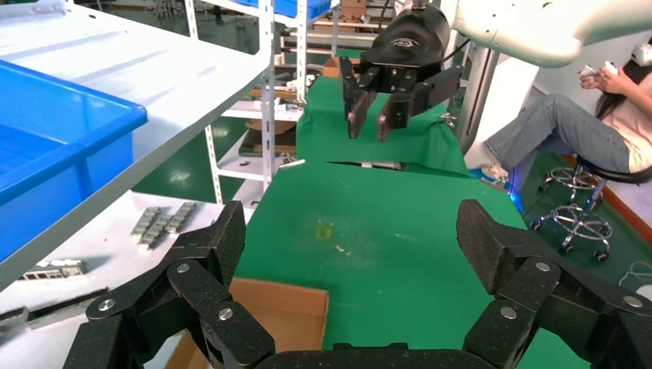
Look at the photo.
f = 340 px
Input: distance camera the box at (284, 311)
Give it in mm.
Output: 549
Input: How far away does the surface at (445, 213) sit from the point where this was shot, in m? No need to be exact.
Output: 0.79
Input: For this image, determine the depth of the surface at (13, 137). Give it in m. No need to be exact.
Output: 0.36
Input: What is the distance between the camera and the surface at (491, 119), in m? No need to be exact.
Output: 1.84
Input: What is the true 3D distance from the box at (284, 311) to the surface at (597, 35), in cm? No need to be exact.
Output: 66
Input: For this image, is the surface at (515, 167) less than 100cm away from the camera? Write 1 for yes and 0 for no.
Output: 0
